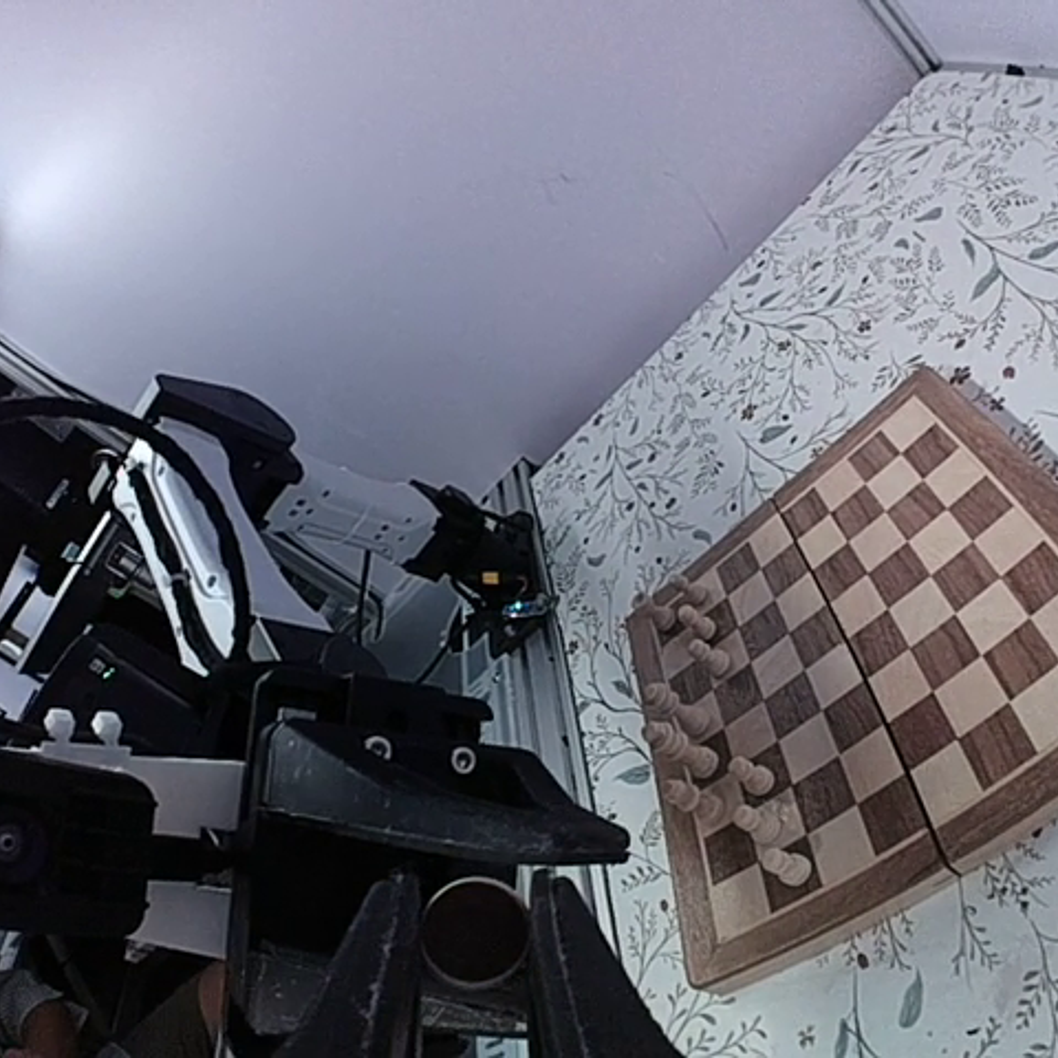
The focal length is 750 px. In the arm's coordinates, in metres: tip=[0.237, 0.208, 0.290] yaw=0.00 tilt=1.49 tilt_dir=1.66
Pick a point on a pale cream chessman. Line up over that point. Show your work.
Pale cream chessman: pixel (754, 776)
Going straight down, the gripper lands at: (1007, 1050)
Gap right in the image ≈ -0.057 m
Gap up in the image ≈ 0.181 m
Image right, in the arm's axes = (cos(yaw), sin(yaw)) = (cos(0.00), sin(0.00)) = (1.000, 0.000)
Image up, in the arm's axes = (-sin(yaw), cos(yaw)) = (0.000, 1.000)
Move = gap right · image right + gap up · image up = -0.057 · (1.000, 0.000) + 0.181 · (0.000, 1.000) = (-0.057, 0.181) m
Target = tip + move = (0.237, 0.208) + (-0.057, 0.181) = (0.180, 0.389) m
Length of the move = √((-0.057)² + 0.181²) = 0.190 m
Lined up to begin with (within 0.02 m)? 0.190 ≥ 0.02, so no
